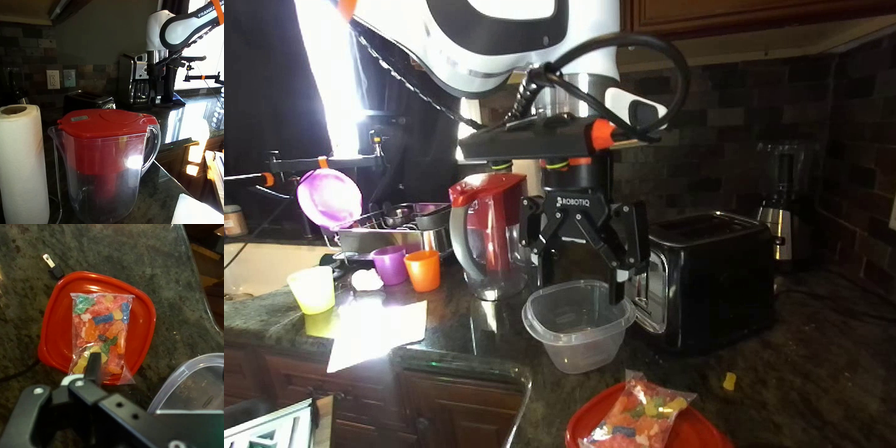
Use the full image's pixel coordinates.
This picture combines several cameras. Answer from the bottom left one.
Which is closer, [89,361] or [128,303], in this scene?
[89,361]

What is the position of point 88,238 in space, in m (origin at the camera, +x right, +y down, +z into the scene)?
(-0.033, -0.135, 0.319)

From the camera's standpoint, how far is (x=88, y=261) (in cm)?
32.5

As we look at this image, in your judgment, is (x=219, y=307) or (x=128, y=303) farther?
(x=219, y=307)

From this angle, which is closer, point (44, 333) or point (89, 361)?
point (89, 361)

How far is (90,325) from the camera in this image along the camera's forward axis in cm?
30.7

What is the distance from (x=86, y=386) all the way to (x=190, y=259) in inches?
10.72

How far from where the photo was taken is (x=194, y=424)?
0.288 feet

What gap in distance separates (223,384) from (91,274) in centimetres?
26.1

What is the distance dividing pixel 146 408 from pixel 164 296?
0.597 feet

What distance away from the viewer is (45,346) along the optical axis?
1.107 feet

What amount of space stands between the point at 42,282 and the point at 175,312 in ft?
0.654

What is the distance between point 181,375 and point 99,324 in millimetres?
124

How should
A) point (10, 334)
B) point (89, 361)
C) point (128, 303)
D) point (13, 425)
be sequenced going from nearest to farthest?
point (13, 425), point (89, 361), point (128, 303), point (10, 334)

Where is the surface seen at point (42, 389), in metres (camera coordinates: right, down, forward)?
(-0.033, 0.025, 0.108)

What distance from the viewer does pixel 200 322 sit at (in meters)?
0.334

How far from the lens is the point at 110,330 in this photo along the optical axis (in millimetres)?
314

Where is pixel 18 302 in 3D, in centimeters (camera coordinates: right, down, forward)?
(-13.9, -5.0, 34.5)

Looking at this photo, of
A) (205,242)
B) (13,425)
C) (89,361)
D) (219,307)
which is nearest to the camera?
(13,425)

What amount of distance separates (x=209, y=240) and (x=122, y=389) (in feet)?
3.103

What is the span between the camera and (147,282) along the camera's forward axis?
32.6 centimetres

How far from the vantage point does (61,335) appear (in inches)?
13.37

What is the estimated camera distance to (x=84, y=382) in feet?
0.382
